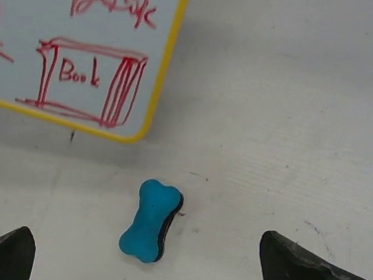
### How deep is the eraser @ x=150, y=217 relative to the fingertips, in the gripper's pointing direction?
4.9 inches

